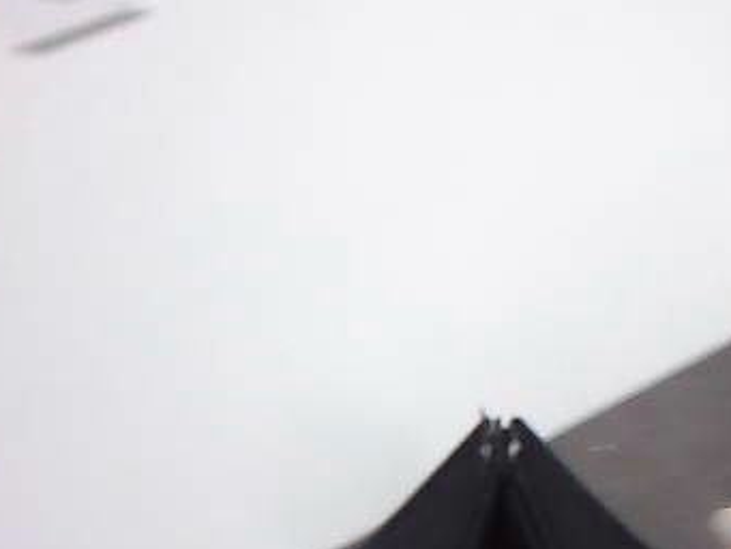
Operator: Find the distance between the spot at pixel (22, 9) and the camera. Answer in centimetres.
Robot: 67.7
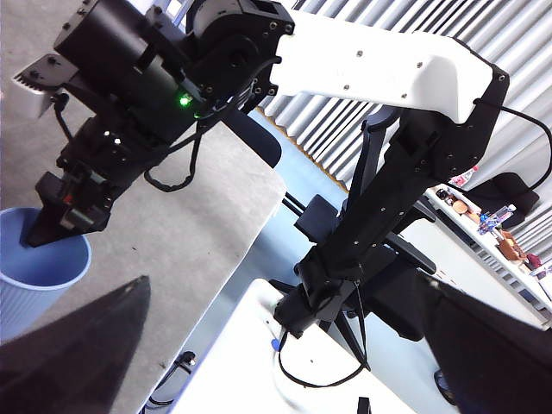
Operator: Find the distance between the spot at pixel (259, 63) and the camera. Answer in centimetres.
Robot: 30.6
